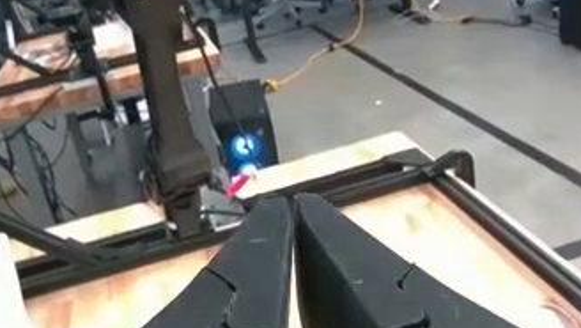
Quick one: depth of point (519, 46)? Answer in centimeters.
Approximately 392.3 centimeters.
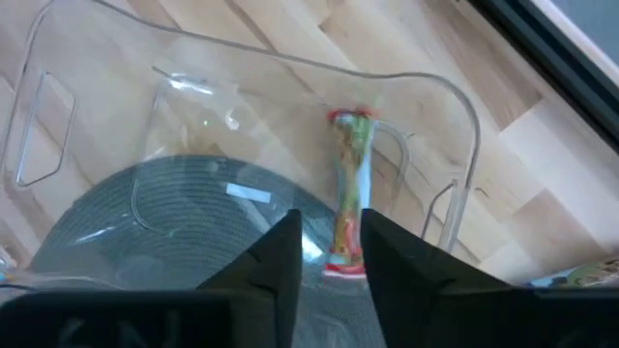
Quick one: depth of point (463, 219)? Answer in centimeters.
Approximately 24.9 centimeters.
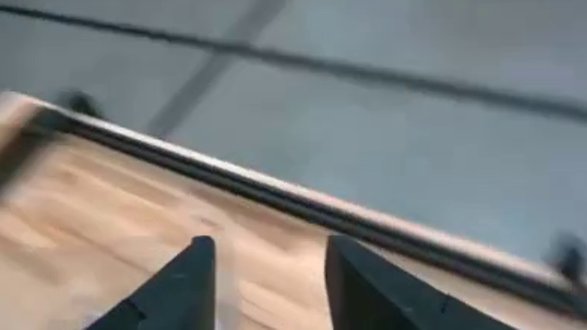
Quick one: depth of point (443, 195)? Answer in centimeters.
Approximately 156.9 centimeters.
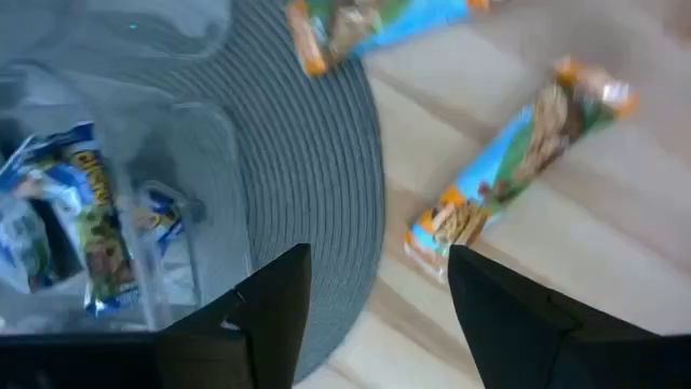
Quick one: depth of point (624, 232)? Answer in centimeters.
Approximately 19.5 centimeters.
